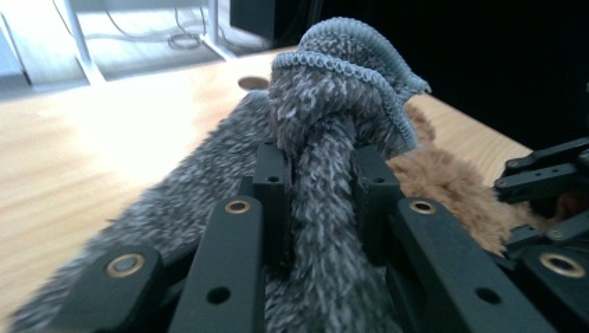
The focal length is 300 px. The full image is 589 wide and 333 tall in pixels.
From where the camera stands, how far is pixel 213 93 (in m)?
0.42

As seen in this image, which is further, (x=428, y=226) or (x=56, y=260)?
(x=56, y=260)

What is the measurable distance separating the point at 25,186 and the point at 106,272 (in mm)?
286

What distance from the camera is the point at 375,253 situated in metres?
0.08

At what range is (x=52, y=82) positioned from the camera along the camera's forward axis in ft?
4.86

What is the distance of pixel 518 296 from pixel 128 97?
0.43 meters

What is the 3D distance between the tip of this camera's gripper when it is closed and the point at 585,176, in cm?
21.6

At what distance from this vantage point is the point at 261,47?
2.02 metres

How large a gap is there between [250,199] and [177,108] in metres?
0.34

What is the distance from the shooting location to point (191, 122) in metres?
0.36

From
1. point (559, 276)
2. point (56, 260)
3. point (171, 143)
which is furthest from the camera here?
point (171, 143)

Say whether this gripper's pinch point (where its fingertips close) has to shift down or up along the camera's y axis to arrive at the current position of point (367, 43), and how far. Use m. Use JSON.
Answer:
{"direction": "up", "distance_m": 0.039}

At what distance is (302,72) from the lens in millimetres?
97

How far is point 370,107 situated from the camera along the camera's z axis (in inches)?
3.91

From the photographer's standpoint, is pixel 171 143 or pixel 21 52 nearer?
pixel 171 143

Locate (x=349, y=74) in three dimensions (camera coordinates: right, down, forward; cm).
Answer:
(1.7, -2.9, 9.5)

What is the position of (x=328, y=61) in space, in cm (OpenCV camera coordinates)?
(1.1, -3.3, 9.5)

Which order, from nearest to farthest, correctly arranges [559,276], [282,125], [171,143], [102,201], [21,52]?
[559,276], [282,125], [102,201], [171,143], [21,52]

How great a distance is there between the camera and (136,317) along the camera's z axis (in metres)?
0.05

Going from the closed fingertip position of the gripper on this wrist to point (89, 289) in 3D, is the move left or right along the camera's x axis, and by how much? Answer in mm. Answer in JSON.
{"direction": "left", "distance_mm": 40}

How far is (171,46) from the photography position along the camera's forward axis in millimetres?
1945

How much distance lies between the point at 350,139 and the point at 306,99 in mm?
19

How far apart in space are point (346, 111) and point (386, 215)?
0.04 meters

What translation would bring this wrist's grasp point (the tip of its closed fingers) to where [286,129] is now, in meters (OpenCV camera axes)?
(-0.007, -0.007, -0.013)

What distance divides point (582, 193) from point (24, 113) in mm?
520

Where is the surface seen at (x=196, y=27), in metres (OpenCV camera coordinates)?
(-0.685, -0.977, 2.095)

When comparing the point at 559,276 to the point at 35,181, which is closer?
the point at 559,276
